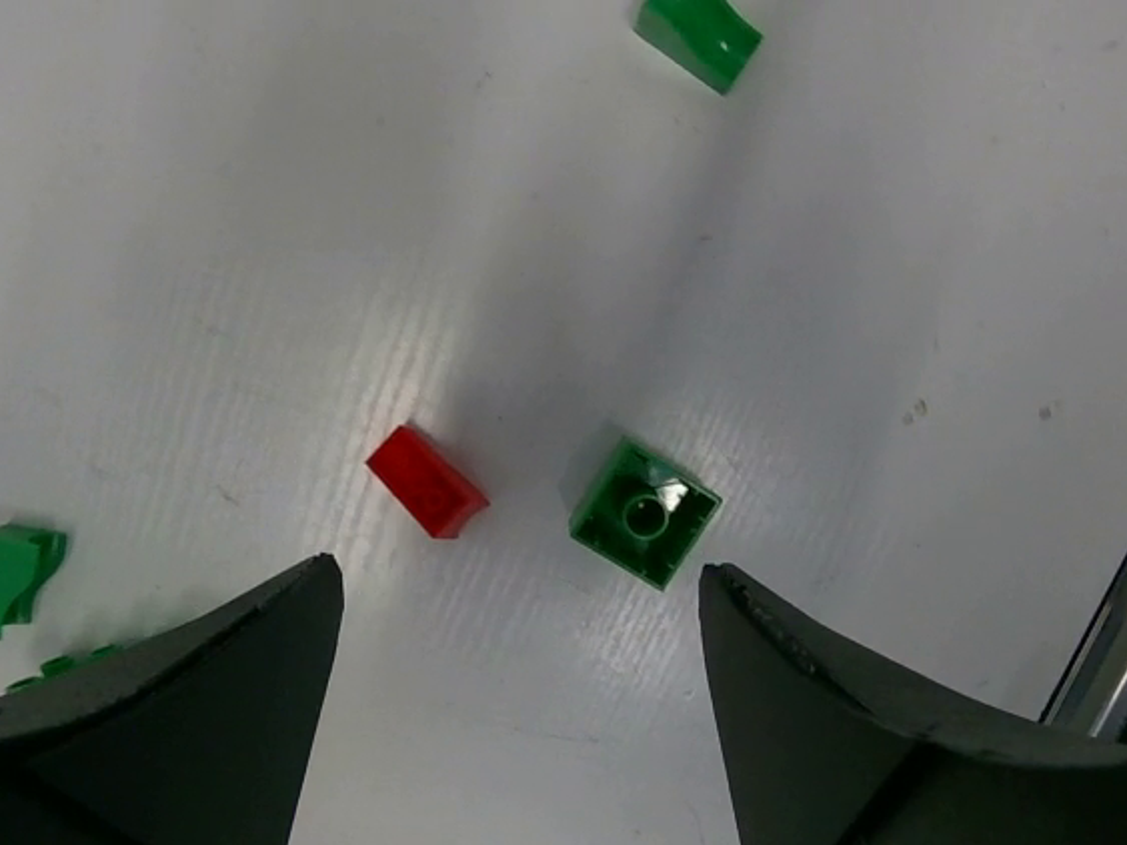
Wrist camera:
Input: Suppose an object were set at the exact midpoint of the red lego at (421, 479) and the glossy green curved-top brick at (701, 35). Would it show up right of the red lego at (421, 479) in the image?
Output: Yes
Input: Sweeping the red lego at (421, 479) closer to the glossy green curved-top brick at (701, 35): fingers go on which side of the red lego at (421, 479), left or right, in the camera view?
Output: Left
Input: In top-left-origin pixel coordinates, would checking whether the y of the glossy green curved-top brick at (701, 35) exceeds the y of the red lego at (421, 479) return true?
Output: No
Input: To drag a selection box from the center of the red lego at (421, 479) to the center of the glossy green curved-top brick at (701, 35) in top-origin pixel coordinates, would the y displacement be negative or positive?
Output: Negative
